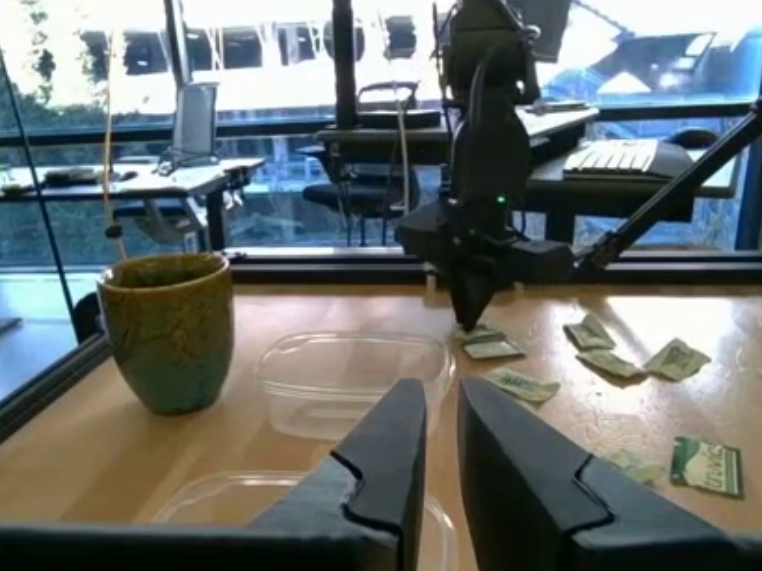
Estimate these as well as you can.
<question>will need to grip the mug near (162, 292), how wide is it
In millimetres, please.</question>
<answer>Roughly 92 mm.</answer>
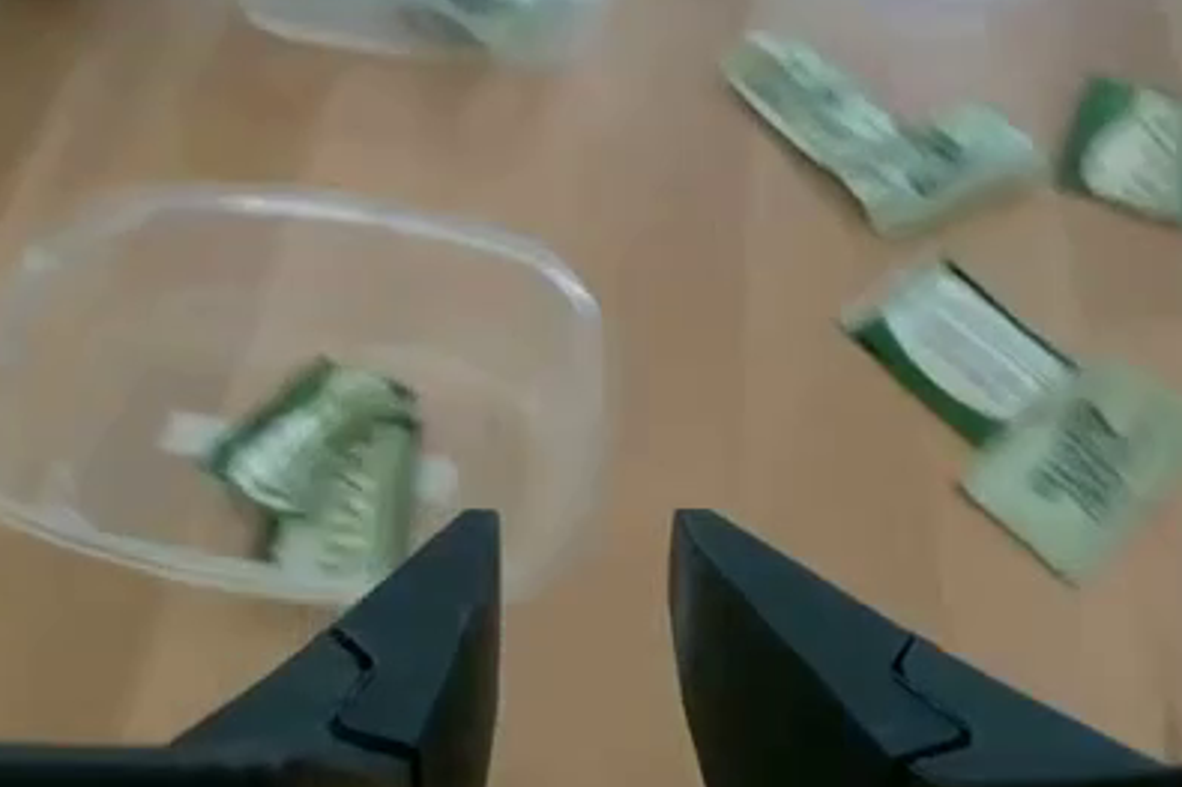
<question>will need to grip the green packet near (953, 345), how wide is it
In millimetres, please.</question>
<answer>Roughly 50 mm.</answer>
